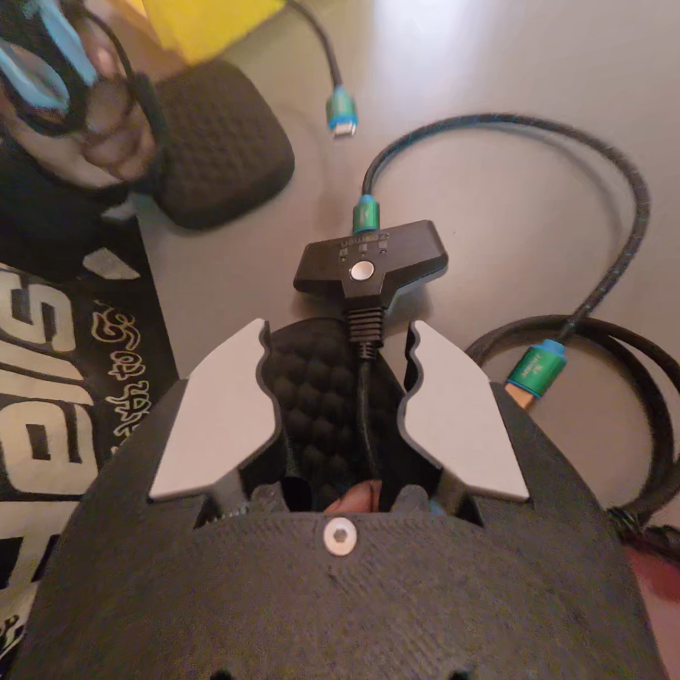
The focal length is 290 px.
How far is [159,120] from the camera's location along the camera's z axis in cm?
23.7

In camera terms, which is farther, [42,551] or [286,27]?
[286,27]

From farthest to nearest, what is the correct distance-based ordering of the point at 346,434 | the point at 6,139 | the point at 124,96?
the point at 6,139 > the point at 124,96 > the point at 346,434

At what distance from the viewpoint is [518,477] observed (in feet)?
0.21

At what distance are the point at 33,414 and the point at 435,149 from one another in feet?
1.16

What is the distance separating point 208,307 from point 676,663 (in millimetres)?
323

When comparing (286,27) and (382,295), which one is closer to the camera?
(382,295)

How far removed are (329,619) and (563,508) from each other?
0.05 m

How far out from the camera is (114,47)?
15.9cm

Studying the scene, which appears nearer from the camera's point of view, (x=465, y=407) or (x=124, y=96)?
(x=465, y=407)

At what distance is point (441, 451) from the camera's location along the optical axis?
6.9cm

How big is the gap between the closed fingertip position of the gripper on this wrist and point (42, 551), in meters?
0.23

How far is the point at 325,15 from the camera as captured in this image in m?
0.31

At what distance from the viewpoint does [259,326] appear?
11.8 cm

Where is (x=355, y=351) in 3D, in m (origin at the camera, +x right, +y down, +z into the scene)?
(0.010, 0.007, 0.172)

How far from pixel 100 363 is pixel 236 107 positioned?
0.25 metres

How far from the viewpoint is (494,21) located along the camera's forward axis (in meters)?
0.28

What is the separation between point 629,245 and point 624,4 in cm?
26.9

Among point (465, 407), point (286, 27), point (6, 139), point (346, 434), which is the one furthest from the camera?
point (286, 27)

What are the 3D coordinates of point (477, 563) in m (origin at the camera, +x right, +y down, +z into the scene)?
(0.023, 0.037, 0.047)

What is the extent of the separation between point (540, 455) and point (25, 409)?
281 millimetres

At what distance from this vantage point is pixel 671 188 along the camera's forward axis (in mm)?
201

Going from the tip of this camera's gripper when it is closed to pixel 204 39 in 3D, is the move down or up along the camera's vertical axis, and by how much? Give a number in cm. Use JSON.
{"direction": "up", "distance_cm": 30.0}

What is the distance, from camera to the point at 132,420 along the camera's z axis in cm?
23.7

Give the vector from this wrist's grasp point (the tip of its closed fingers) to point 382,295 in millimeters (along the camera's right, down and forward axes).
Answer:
(25, -18, 22)

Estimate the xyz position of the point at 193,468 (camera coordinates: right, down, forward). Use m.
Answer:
(-0.033, 0.029, 0.064)

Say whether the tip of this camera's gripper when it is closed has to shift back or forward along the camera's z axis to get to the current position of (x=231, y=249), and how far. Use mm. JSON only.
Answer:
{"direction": "forward", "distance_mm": 90}
